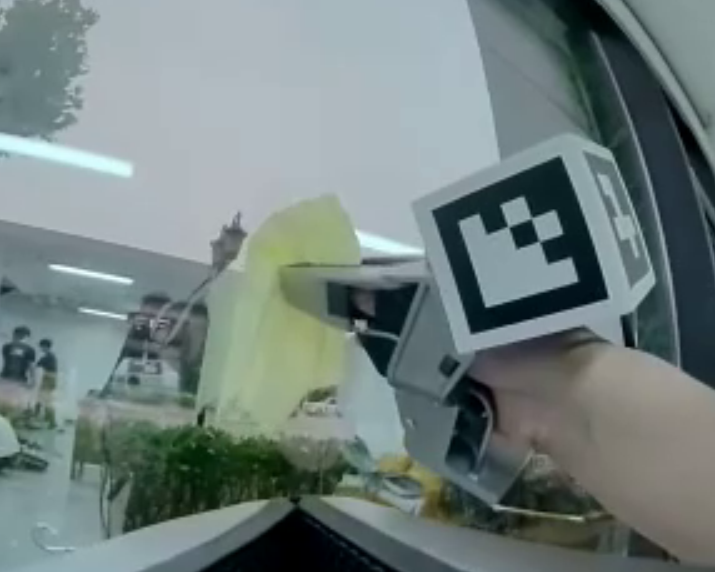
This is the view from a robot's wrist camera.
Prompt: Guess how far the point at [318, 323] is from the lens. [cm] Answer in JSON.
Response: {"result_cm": 25.6}

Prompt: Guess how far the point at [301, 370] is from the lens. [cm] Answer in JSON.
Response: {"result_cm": 25.3}

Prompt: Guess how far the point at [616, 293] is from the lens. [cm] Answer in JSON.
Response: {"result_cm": 11.7}

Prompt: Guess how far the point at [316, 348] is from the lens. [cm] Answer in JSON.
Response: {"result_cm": 25.9}

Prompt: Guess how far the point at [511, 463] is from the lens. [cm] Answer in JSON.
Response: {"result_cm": 17.3}

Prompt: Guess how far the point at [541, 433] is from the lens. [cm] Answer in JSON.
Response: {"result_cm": 16.0}

